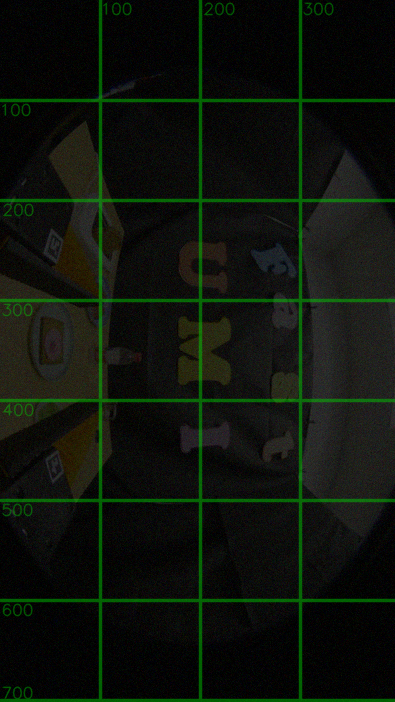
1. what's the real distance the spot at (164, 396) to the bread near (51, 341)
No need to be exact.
706 millimeters
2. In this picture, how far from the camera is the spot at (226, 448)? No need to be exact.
970 millimeters
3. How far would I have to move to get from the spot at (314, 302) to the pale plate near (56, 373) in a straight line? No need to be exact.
1676 millimeters
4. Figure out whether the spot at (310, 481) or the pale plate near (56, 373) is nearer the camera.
the pale plate near (56, 373)
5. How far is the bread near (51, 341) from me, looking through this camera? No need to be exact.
310 millimeters
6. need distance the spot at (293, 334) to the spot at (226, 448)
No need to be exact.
832 millimeters
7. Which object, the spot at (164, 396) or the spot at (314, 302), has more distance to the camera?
the spot at (314, 302)
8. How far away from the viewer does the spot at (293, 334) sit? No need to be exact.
1082 millimeters
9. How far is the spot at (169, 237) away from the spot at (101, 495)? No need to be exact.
1579 millimeters
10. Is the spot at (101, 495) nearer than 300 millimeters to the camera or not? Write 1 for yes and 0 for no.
0
